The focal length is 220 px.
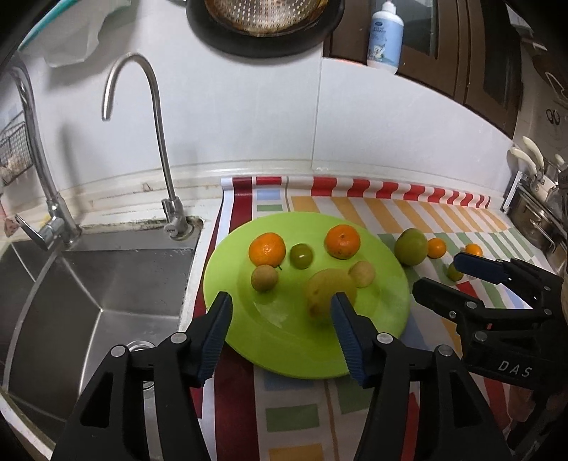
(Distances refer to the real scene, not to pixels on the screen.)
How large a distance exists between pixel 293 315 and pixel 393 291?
112 mm

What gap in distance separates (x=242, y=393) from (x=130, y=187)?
39.0 centimetres

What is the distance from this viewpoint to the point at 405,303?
0.637 feet

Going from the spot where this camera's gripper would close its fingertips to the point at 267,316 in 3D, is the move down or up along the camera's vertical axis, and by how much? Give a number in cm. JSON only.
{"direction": "down", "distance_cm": 3.6}

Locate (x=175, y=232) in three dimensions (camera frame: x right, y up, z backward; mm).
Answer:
(-146, 12, -277)

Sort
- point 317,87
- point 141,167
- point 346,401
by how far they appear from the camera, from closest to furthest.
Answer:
point 346,401
point 317,87
point 141,167

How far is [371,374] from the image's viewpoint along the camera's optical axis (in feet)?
0.207

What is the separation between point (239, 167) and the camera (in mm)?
358

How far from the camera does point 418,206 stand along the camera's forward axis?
15.41 inches

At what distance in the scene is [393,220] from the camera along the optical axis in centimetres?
34.2

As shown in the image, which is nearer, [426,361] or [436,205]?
[426,361]

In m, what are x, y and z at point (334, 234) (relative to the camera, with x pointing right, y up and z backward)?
(0.061, 0.008, -0.246)

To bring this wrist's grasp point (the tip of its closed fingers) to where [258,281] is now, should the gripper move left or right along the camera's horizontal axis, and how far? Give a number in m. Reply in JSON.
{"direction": "left", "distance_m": 0.022}

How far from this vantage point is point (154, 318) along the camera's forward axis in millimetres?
396

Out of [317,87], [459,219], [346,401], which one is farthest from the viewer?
[459,219]

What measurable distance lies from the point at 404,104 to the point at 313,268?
1.116 feet

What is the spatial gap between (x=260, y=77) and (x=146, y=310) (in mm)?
489

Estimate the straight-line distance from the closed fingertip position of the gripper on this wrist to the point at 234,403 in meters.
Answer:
0.101

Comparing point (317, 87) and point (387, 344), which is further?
point (317, 87)

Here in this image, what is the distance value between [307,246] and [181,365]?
19.2 cm

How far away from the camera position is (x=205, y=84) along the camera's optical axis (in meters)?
0.255

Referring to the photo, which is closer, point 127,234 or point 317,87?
point 317,87

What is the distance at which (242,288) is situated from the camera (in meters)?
0.216

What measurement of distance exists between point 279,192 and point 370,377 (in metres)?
0.343

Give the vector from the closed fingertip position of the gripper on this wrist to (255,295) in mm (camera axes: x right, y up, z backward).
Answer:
(-26, -20, -85)

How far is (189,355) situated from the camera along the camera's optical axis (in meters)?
0.071

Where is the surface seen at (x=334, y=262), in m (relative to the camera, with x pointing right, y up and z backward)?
(0.063, -0.026, -0.254)
